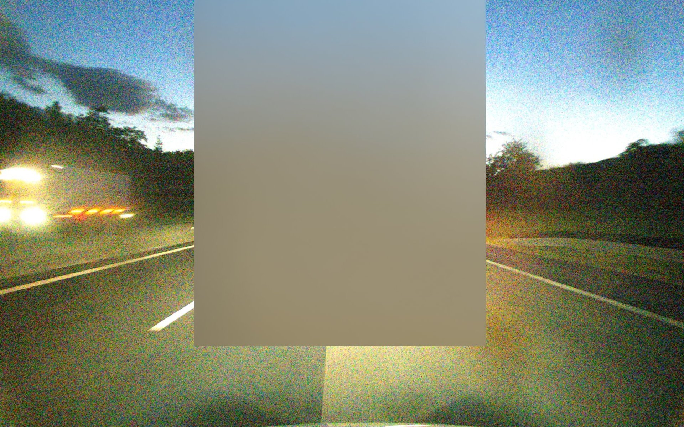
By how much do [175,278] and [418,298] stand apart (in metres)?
5.77

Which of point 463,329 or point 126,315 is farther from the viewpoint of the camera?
point 126,315

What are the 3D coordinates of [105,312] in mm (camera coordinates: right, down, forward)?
(-3664, 1475, 8710)

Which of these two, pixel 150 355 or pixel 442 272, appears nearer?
pixel 150 355

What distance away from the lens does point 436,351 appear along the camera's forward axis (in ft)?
21.3

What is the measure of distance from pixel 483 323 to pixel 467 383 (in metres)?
2.95

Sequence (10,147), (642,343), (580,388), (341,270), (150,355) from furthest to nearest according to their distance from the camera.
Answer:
(10,147) > (341,270) > (642,343) > (150,355) > (580,388)

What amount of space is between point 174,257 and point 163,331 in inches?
459

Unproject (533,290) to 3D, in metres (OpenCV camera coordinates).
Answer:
(3.80, 1.57, 11.77)

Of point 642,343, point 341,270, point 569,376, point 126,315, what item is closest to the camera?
point 569,376

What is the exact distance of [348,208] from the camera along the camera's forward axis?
72661mm

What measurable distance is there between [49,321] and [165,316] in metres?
1.50

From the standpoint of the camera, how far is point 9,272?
12.5m

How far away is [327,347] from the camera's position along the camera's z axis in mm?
6602

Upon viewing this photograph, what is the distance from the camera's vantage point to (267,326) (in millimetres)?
7668

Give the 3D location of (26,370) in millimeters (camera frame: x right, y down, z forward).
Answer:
(-3047, 1454, 5468)

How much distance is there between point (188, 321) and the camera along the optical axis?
315 inches

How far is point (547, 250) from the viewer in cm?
2338

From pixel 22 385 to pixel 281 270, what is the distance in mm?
10159

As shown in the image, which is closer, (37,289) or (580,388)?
(580,388)

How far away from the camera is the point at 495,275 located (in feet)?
47.8

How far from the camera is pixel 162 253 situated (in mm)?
20052

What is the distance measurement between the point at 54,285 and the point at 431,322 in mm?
7644
